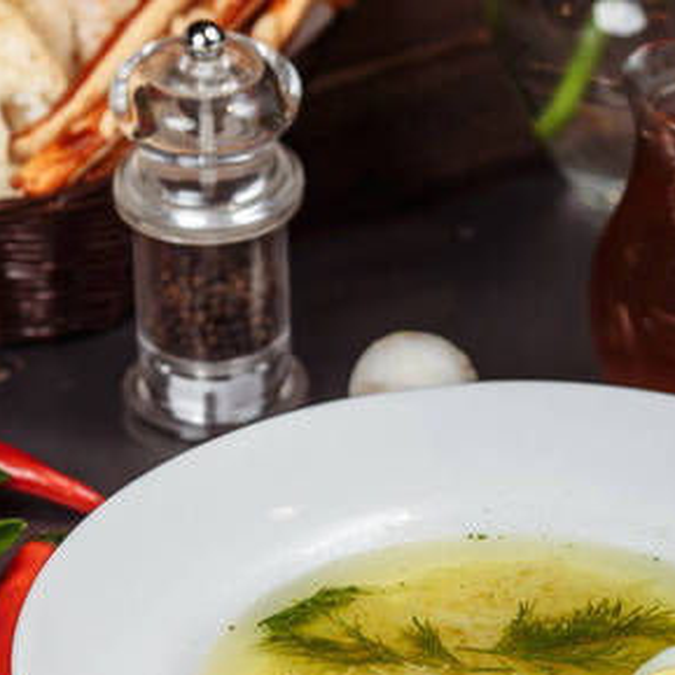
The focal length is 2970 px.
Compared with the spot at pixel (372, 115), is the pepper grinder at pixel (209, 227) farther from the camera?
No

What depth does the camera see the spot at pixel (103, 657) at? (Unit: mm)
Estimated at 822mm.

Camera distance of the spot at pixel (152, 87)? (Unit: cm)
Roughly 91.8cm from the viewpoint.

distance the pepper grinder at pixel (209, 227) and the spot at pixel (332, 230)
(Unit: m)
Straight line: 0.147m.

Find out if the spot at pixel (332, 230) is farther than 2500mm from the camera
No

